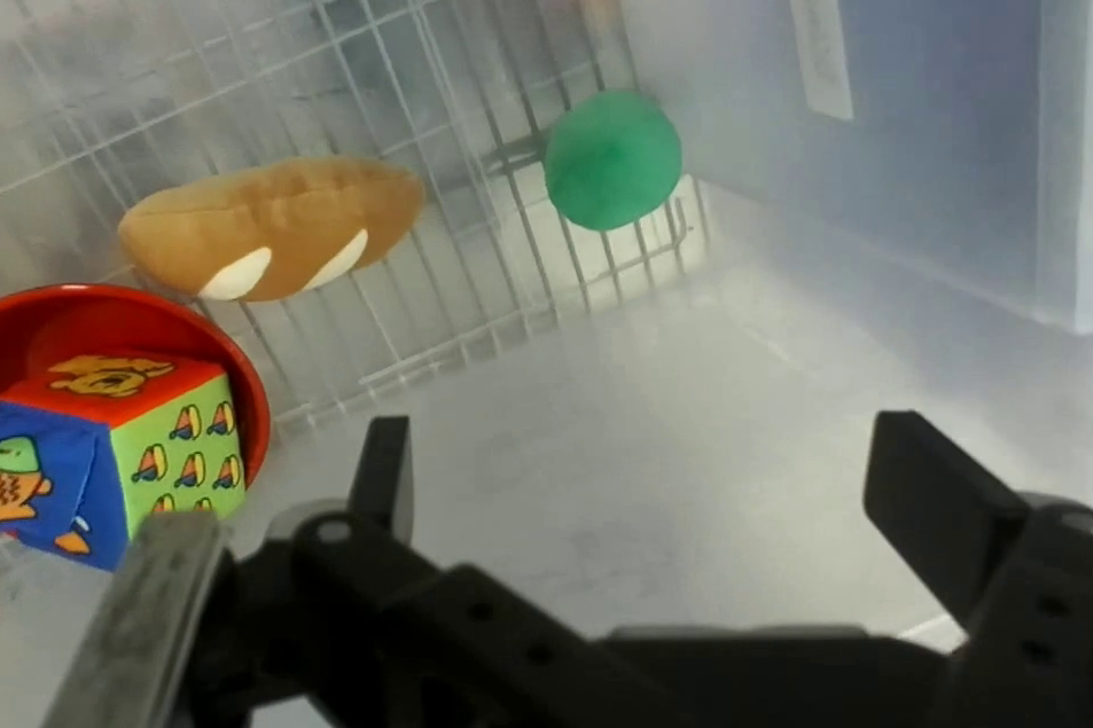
The brown bread-shaped toy has a width of 6.2 cm.
The actual length of the brown bread-shaped toy is close to 14.1 cm.
Straight-line distance, the colourful cube @ (177, 447) to the brown bread-shaped toy @ (274, 225): 11.4 cm.
